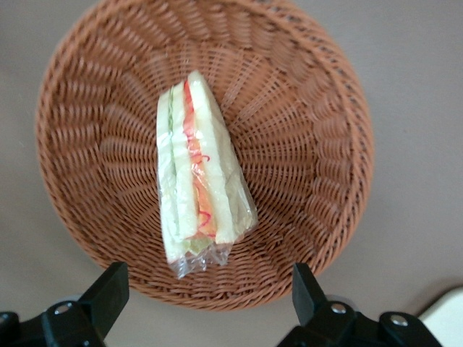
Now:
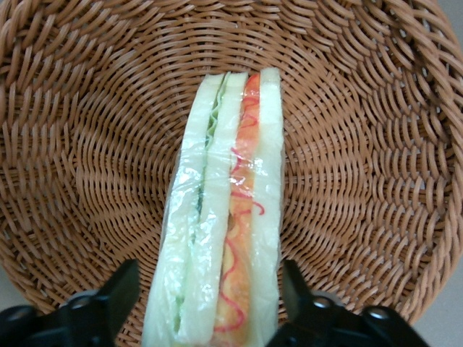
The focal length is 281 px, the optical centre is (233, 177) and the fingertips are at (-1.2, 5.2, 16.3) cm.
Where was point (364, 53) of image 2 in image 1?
[248, 32]
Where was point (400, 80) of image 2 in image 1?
[277, 38]
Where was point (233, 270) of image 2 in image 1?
[199, 196]
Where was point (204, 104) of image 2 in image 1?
[162, 113]
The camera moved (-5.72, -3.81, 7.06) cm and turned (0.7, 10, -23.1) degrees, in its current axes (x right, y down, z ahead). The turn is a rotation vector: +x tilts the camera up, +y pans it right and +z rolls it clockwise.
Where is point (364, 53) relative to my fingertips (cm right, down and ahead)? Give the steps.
Match in image 1: (248, 32)
Lens distortion: small
Corrected for the turn = (248, 32) rotated by (-0.7, -10, 23.1) degrees = (254, 45)
Parallax in x = 254 - 364 = -110 px
Pixels from centre = 254 - 233 = 21 px
Depth = (focal length * move right - pixels from centre * move ahead) / parallax = (281 * (-5.72) - 21 * 7.06) / (-110) = (-1607.32 - 148.26) / (-110) = -1755.58 / (-110) = 16.0 cm
Right of the camera = (x - centre x) * depth / focal length = (364 - 233) * 16.0 / 281 = 7.5 cm
Down from the camera = (y - centre y) * depth / focal length = (53 - 177) * 16.0 / 281 = -7.1 cm
From the fingertips = (right, down, depth) - fingertips = (7.5, -7.1, 16.0) - (-1.2, 5.2, 16.3) = (8.7, -12.3, -0.3) cm
Between the fingers? no
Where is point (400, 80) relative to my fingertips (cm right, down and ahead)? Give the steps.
Match in image 1: (277, 38)
Lens distortion: small
Corrected for the turn = (277, 38) rotated by (-0.7, -10, 23.1) degrees = (277, 64)
Parallax in x = 277 - 400 = -123 px
Pixels from centre = 277 - 233 = 44 px
Depth = (focal length * move right - pixels from centre * move ahead) / parallax = (281 * (-5.72) - 44 * 7.06) / (-123) = (-1607.32 - 310.64) / (-123) = -1917.96 / (-123) = 15.6 cm
Right of the camera = (x - centre x) * depth / focal length = (400 - 233) * 15.6 / 281 = 9.3 cm
Down from the camera = (y - centre y) * depth / focal length = (80 - 177) * 15.6 / 281 = -5.4 cm
From the fingertips = (right, down, depth) - fingertips = (9.3, -5.4, 15.6) - (-1.2, 5.2, 16.3) = (10.5, -10.6, -0.7) cm
Between the fingers? no
